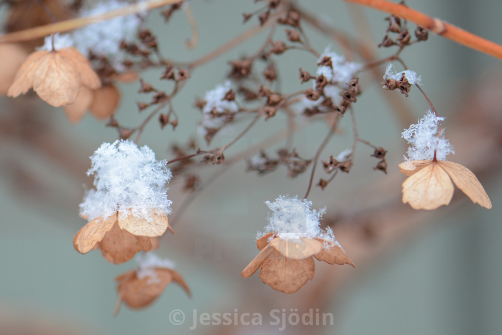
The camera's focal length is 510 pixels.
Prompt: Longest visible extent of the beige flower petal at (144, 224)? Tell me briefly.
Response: 1.4 cm end to end.

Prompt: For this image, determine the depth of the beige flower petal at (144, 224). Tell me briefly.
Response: About 13.3 cm from the camera.

